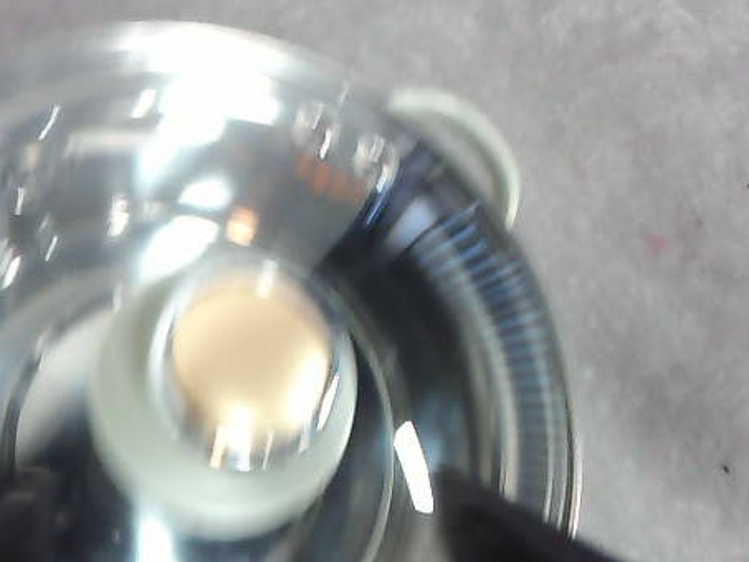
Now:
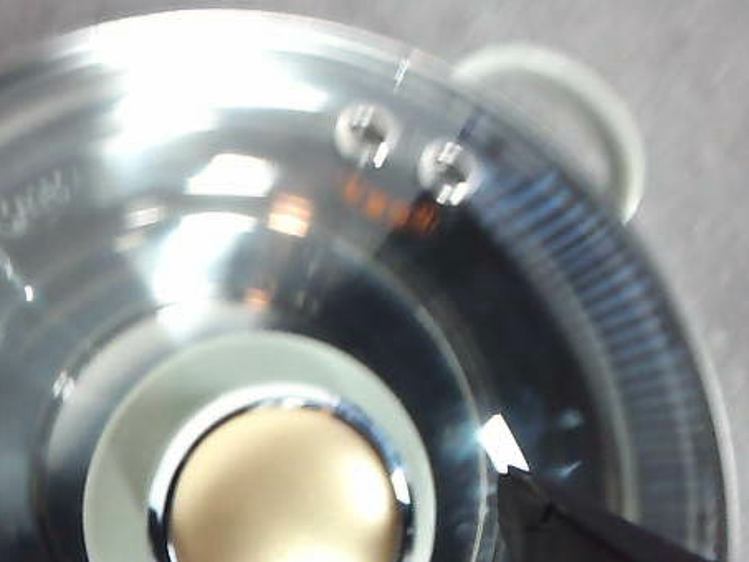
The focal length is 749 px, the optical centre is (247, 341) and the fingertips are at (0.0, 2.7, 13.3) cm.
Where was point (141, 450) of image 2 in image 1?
[140, 326]
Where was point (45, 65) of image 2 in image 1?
[79, 48]
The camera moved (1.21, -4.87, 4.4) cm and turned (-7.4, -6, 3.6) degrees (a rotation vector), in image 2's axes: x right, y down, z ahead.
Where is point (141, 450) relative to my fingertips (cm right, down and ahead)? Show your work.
Same point in image 1: (140, 326)
Lens distortion: small
With the camera's turn undone = (140, 326) rotated by (7.4, 6, -3.6) degrees = (215, 233)
Disparity in y = 233 − 450 = -217 px
Pixels from centre = 233 − 341 = -108 px
Depth = (focal length × move down − pixels from centre × move ahead) / disparity = (749 × (-4.87) − (-108) × 4.4) / (-217) = (-3647.63 − (-475.2)) / (-217) = -3172.43 / (-217) = 14.6 cm
Right of the camera = (x − centre x) × depth / focal length = (141 − 247) × 14.6 / 749 = -2.1 cm
Down from the camera = (y − centre y) × depth / focal length = (450 − 341) × 14.6 / 749 = 2.1 cm
From the fingertips = (right, down, depth) − fingertips = (-2.1, 2.1, 14.6) − (0.0, 2.7, 13.3) = (-2.1, -0.6, 1.3) cm
Would the fingertips close on that exact spot? no
